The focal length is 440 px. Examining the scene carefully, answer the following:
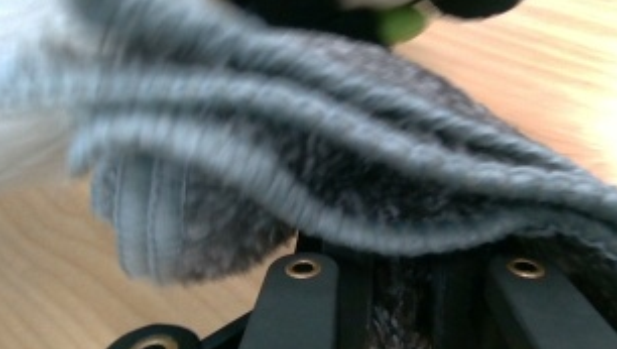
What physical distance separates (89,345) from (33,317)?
0.03 metres

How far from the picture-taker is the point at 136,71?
2.71 inches

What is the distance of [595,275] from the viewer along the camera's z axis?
0.233 feet

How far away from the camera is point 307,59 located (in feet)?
0.23

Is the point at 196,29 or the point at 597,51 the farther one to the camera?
the point at 597,51

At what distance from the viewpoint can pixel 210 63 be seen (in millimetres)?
70

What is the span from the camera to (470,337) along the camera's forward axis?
0.242 feet

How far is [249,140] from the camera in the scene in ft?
0.23

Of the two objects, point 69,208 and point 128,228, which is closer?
point 128,228

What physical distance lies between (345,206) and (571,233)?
0.126ft

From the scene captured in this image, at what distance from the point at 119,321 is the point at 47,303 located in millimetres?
38

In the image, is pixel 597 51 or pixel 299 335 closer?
pixel 299 335

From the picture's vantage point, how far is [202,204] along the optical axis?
0.07 m

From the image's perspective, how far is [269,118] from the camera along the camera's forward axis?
70mm

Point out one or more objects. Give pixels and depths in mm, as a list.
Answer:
- ribbed grey knit (359, 184): 75 mm

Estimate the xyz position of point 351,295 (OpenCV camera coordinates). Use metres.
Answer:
(0.007, 0.021, 0.074)

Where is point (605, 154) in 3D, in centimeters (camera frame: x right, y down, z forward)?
(13.4, -0.9, 18.4)
